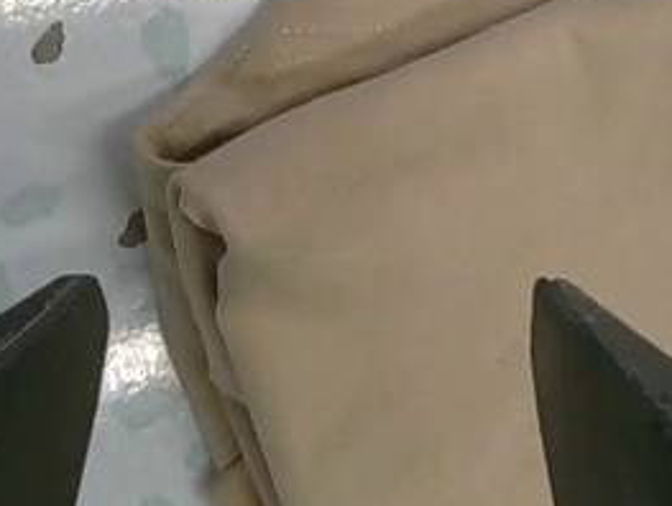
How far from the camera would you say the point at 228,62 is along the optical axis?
0.233 m

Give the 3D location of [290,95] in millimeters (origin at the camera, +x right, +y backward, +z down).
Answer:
(-11, -237, -38)

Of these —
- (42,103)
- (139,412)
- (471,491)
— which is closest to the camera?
(42,103)

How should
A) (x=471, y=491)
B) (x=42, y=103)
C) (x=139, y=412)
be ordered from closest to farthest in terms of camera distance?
(x=42, y=103) → (x=139, y=412) → (x=471, y=491)

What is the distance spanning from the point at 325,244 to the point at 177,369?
5.0 centimetres

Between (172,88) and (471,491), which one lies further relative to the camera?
(471,491)

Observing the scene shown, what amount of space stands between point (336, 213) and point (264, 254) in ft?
0.072

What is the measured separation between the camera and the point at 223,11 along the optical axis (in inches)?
9.21

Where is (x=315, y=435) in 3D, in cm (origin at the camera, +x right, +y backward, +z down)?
(-0.5, -24.1, 4.2)

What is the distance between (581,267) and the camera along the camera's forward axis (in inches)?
10.75

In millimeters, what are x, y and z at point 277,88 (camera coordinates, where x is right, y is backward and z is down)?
(-14, -235, -39)

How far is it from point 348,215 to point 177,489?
0.266ft

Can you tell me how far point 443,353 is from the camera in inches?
10.12

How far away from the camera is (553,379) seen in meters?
0.131

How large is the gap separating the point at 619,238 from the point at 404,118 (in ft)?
0.262

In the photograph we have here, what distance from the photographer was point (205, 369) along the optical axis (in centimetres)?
24.8

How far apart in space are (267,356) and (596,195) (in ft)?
0.351

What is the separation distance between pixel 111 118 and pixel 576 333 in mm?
139

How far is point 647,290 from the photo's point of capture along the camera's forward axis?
0.284m

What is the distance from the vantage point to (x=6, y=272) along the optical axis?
22.3 cm

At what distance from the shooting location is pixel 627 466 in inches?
3.89

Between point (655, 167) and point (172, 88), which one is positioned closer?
point (172, 88)

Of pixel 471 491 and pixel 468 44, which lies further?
pixel 471 491
